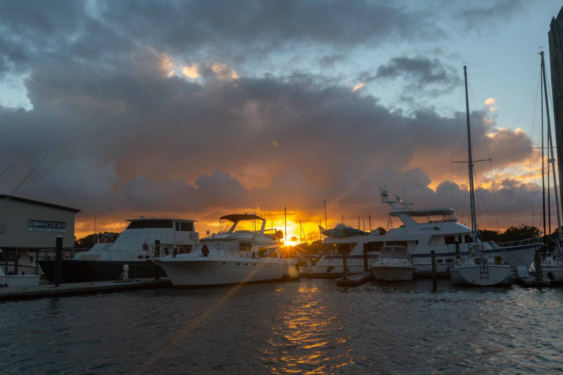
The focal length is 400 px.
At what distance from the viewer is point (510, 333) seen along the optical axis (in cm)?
1262

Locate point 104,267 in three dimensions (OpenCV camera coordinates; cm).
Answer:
(-1253, 569, 2852)

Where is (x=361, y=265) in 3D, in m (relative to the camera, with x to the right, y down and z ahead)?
(7.06, 6.90, 35.41)

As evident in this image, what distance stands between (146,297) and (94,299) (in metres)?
2.60

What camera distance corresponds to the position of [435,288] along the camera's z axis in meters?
24.3

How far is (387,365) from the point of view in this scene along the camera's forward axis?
31.5 ft

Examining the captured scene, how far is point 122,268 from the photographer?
29.2 metres

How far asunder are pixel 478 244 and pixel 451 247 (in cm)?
346

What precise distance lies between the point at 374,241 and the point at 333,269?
447 centimetres

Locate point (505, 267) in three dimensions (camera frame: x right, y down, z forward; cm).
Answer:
(1385, 497, 2494)

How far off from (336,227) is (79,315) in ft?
79.0

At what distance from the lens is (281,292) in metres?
25.0

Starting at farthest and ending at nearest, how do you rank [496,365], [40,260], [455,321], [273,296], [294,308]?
[40,260]
[273,296]
[294,308]
[455,321]
[496,365]

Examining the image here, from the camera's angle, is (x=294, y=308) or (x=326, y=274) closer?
(x=294, y=308)

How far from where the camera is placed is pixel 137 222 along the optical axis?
32.7 metres

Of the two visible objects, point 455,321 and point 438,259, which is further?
point 438,259

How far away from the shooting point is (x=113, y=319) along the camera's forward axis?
1559 centimetres

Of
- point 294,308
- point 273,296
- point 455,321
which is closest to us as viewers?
point 455,321

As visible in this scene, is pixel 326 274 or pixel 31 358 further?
pixel 326 274

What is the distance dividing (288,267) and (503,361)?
79.7 feet

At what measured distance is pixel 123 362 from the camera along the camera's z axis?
998 centimetres

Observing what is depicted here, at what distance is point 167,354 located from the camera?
10688mm

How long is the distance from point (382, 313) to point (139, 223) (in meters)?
22.5
